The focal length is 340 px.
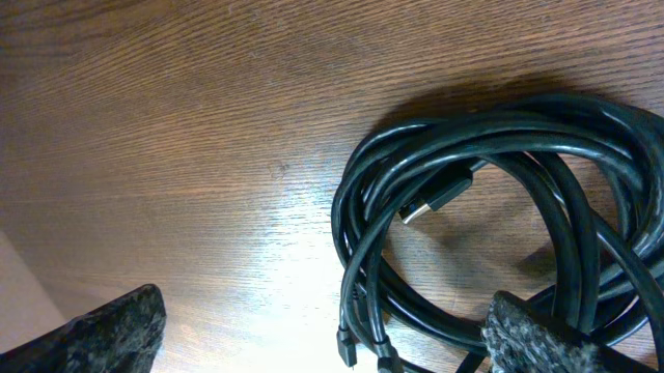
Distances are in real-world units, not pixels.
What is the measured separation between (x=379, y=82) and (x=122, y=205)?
236 mm

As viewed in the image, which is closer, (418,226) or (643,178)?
(643,178)

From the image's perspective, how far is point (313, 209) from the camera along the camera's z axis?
187mm

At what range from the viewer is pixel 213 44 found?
0.168 metres

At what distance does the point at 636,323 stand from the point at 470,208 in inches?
2.81

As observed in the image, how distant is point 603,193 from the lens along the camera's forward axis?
0.413ft

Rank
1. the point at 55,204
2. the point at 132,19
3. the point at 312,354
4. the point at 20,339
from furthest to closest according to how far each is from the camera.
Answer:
1. the point at 20,339
2. the point at 55,204
3. the point at 312,354
4. the point at 132,19

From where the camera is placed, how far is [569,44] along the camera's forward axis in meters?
0.110

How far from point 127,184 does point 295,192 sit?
152 millimetres

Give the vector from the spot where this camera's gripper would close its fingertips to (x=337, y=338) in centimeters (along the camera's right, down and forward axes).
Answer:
(0.4, 6.3, 12.0)

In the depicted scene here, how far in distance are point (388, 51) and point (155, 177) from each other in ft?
0.606

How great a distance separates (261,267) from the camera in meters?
0.229

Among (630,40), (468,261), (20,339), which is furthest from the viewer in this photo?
(20,339)

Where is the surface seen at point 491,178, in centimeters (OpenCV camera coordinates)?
(6.6, -0.4, 14.0)

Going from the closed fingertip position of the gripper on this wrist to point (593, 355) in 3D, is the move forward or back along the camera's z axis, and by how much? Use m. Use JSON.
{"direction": "back", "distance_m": 0.034}

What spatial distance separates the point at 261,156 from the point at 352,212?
64 millimetres

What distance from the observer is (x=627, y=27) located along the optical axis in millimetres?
103

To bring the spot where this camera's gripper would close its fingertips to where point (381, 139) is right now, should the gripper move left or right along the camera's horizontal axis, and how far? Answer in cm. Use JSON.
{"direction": "right", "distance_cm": 2.1}

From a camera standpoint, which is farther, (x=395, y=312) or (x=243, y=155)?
(x=243, y=155)

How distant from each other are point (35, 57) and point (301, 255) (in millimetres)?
232

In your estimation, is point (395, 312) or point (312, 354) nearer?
point (395, 312)

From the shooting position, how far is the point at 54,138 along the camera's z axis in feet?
0.883

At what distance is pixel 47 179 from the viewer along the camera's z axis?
0.306 meters

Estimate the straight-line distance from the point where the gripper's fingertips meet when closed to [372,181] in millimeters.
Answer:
70

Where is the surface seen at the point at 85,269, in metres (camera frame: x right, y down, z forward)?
(-0.265, 0.089, 0.358)

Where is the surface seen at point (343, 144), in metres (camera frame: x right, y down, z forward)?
(0.005, -0.020, 0.162)

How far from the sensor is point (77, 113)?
0.242 m
